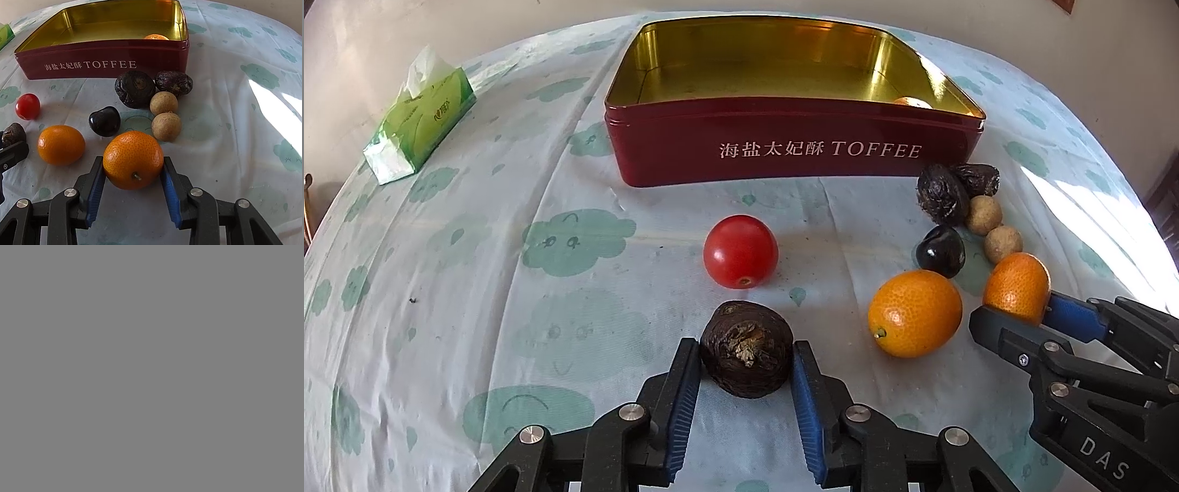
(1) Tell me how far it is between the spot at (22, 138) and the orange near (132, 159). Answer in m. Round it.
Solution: Approx. 0.12 m
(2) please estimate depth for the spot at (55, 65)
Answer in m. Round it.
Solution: Approx. 0.17 m
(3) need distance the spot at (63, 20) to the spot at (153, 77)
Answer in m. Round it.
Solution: Approx. 0.26 m
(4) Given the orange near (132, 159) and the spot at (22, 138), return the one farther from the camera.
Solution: The spot at (22, 138)
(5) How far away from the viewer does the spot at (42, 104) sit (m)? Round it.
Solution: Approx. 0.17 m
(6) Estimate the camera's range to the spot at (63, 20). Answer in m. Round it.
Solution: Approx. 0.26 m
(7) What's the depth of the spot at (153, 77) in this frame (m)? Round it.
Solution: Approx. 0.18 m
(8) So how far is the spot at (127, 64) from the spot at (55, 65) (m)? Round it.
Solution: Approx. 0.09 m
